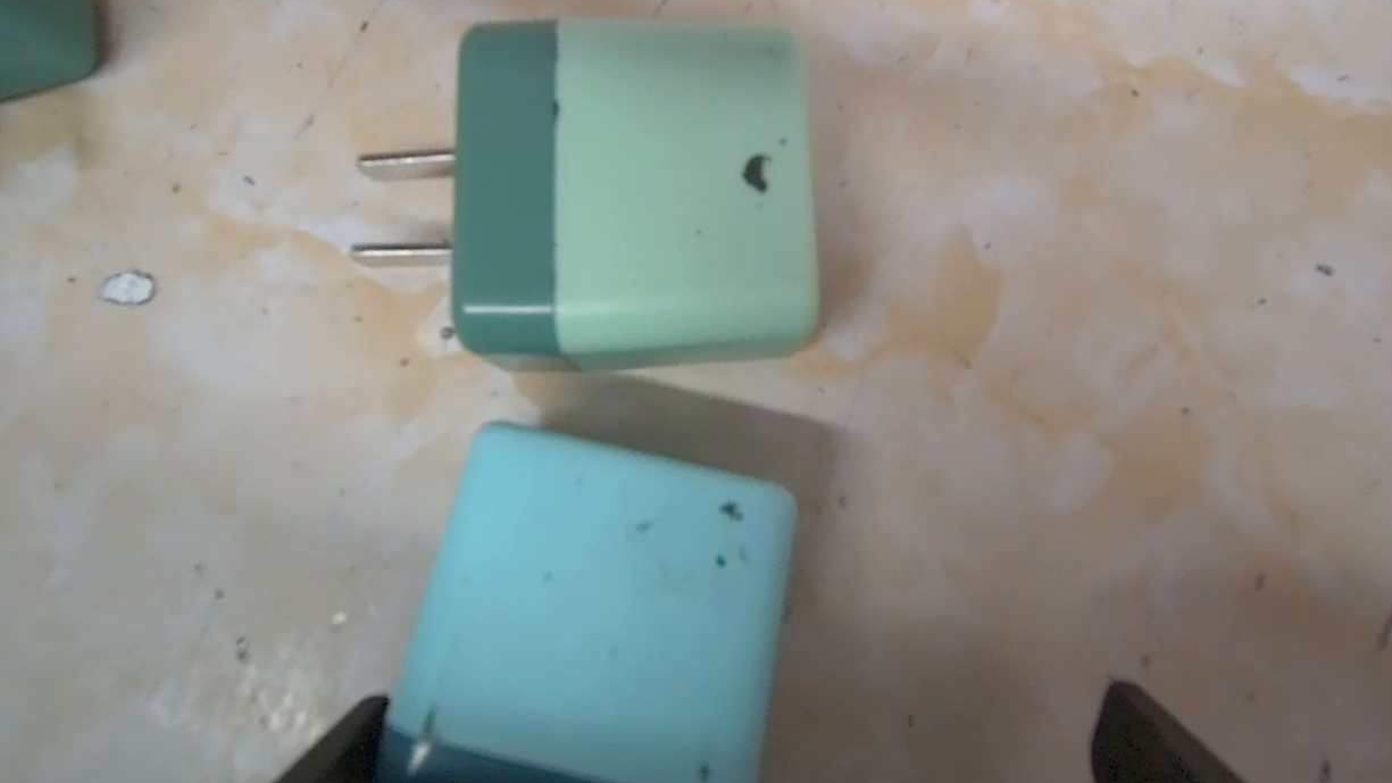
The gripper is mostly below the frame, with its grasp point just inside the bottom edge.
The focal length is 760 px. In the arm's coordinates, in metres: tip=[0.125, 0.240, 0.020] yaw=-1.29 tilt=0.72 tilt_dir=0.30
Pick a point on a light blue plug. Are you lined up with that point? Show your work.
Light blue plug: pixel (581, 680)
Where the gripper would land if lowered straight down: (732, 742)
Gap right in the picture ≈ -0.016 m
Gap up in the picture ≈ 0.010 m
Picture right, in the arm's axes = (cos(yaw), sin(yaw)) = (cos(-1.29), sin(-1.29)) = (0.277, -0.961)
Picture up, in the arm's axes = (-sin(yaw), cos(yaw)) = (0.961, 0.277)
Move = gap right × picture right + gap up × picture up = -0.016 × (0.277, -0.961) + 0.010 × (0.961, 0.277) = (0.005, 0.018) m
Target = tip + move = (0.125, 0.240) + (0.005, 0.018) = (0.130, 0.258) m
Distance to move = √(0.005² + 0.018²) = 0.019 m
Lined up (within 0.02 m)? 0.019 < 0.02, so yes
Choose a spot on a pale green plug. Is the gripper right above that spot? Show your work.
Pale green plug: pixel (634, 191)
Where the gripper would land if lowered straight down: (732, 742)
Gap right in the picture ≈ -0.012 m
Gap up in the picture ≈ 0.062 m
Picture right, in the arm's axes = (cos(yaw), sin(yaw)) = (cos(-1.29), sin(-1.29)) = (0.277, -0.961)
Picture up, in the arm's axes = (-sin(yaw), cos(yaw)) = (0.961, 0.277)
Move = gap right × picture right + gap up × picture up = -0.012 × (0.277, -0.961) + 0.062 × (0.961, 0.277) = (0.056, 0.029) m
Target = tip + move = (0.125, 0.240) + (0.056, 0.029) = (0.181, 0.269) m
Distance to move = √(0.056² + 0.029²) = 0.063 m
Lined up (within 0.02 m)? 0.063 ≥ 0.02, so no
